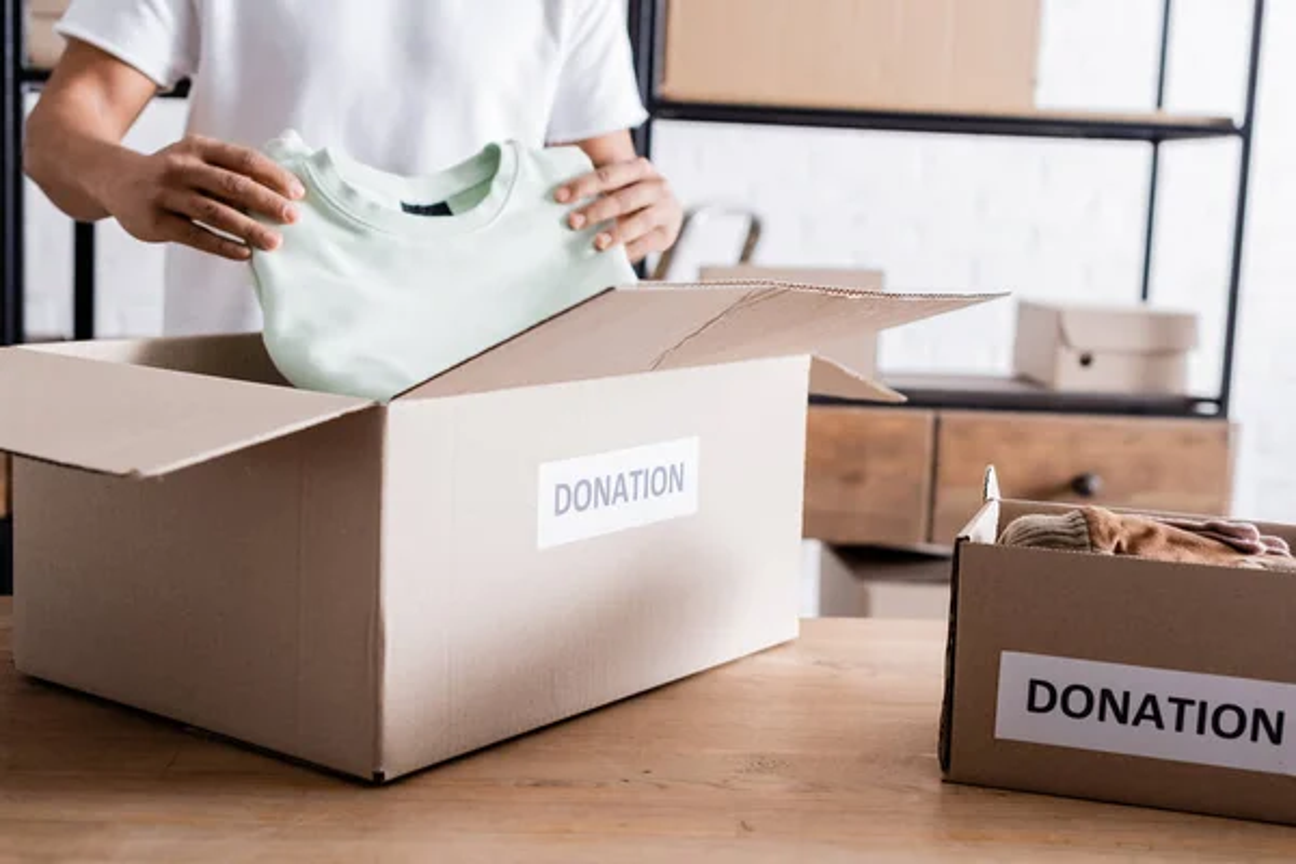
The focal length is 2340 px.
Depth check: which is nearer the camera, the wooden cabinet near (1022, 450) or the mint green shirt?
the mint green shirt
the depth at the shelf near (960, 124)?
3.75 m
What's the distance from my viewpoint to the folded clothing near (1152, 538)?
1.89 m
What's the as-the-crow-flies distance from the mint green shirt near (422, 266) to the cardboard box near (1104, 348)?
1.88 m
I'd like the distance from the camera to the box flap near (690, 333).
1.93 m
I'd like to know how much farther the spot at pixel (1167, 353) is than the spot at pixel (387, 318) from where the camera is.
1.68 m
I need to know which of the spot at pixel (1119, 409) and the spot at pixel (983, 571) is farther from the camera.
the spot at pixel (1119, 409)
How far is the cardboard box near (1104, 348) from where the picture was taken?
3.75 m
